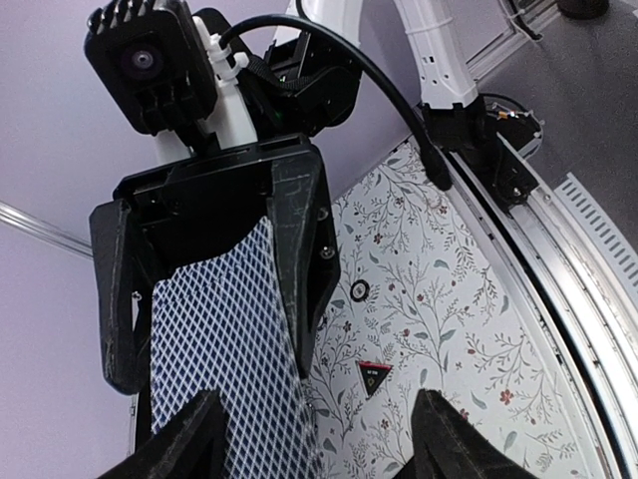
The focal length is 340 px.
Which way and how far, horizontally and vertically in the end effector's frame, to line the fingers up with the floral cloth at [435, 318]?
0.17 metres right; 0.22 metres down
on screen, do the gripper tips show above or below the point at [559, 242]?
Below
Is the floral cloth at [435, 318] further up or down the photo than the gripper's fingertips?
Up
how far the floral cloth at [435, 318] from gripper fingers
Approx. 0.41 metres
